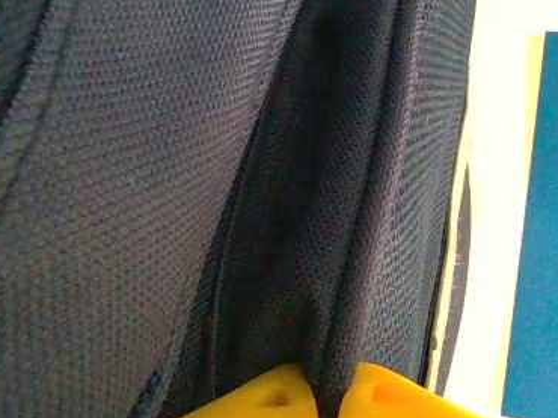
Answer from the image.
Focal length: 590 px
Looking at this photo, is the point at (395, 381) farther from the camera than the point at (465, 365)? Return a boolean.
False
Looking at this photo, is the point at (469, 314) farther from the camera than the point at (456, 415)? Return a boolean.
True
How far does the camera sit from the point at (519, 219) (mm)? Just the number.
609
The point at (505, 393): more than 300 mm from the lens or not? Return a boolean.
True
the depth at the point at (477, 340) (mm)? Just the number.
652
